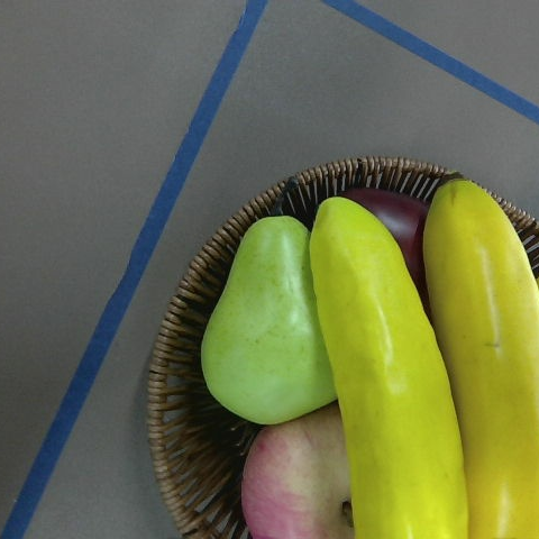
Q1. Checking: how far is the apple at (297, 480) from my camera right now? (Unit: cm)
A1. Approximately 21.2 cm

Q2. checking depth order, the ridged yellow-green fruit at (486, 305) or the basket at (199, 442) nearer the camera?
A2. The ridged yellow-green fruit

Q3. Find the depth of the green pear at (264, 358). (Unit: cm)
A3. Approximately 21.0 cm

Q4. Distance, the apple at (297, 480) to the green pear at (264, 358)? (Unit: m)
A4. Approximately 0.052 m

